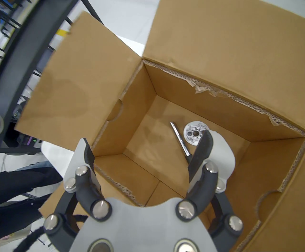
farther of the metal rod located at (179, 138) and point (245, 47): The metal rod located at (179, 138)
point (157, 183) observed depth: 30.3 centimetres
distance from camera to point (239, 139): 28.7 centimetres
